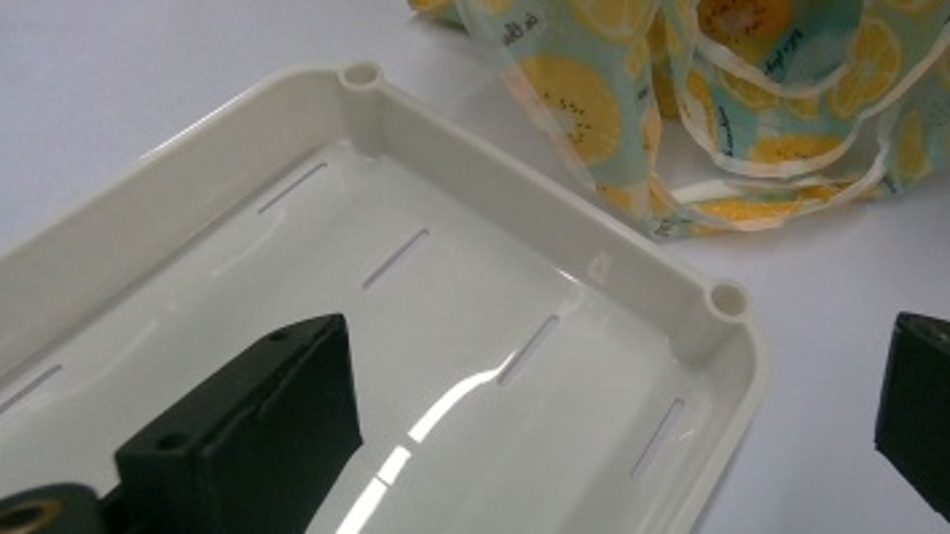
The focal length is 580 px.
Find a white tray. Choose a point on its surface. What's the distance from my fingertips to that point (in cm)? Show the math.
Where the fingertips would meet: pixel (608, 339), depth ~ 11.4 cm
White tray: pixel (559, 360), depth ~ 21.1 cm
Forward = object depth - fingertip depth = 21.1 - 11.4 = 9.7 cm
Right of the fingertips ~ -0.9 cm
Down from the fingertips ~ 1.4 cm
Straight-line distance = sqrt(forward**2 + right**2 + down**2) = sqrt(9.7**2 + (-0.9)**2 + 1.4**2) = 9.8 cm
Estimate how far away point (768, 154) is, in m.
0.262
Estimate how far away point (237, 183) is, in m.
0.222
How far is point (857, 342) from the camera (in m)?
0.233
